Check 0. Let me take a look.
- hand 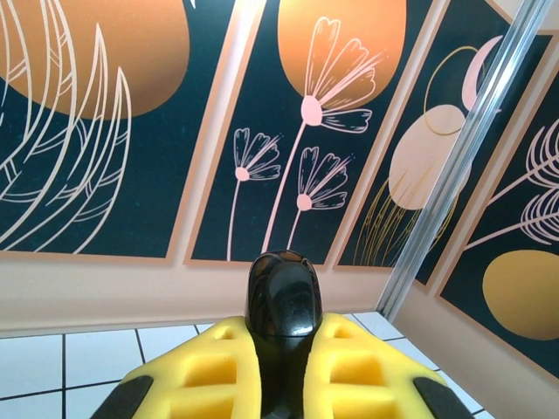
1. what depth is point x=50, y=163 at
43.4 centimetres
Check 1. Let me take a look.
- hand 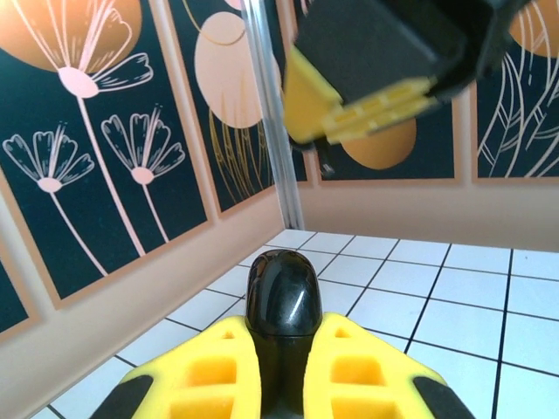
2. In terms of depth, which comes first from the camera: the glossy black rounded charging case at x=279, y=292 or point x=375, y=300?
the glossy black rounded charging case at x=279, y=292
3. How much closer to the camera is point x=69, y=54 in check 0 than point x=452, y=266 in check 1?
20.1 centimetres
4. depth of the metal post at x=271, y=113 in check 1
86.8 centimetres
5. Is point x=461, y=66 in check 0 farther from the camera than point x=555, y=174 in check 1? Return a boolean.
true
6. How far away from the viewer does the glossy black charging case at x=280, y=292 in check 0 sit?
8.7 centimetres
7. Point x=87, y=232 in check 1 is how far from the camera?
53.7 centimetres
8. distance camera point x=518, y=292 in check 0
70.5 centimetres
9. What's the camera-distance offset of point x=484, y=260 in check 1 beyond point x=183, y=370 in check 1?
53.3 centimetres
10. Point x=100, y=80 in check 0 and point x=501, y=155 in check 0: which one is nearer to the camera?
point x=100, y=80 in check 0
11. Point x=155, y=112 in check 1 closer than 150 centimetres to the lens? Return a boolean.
true
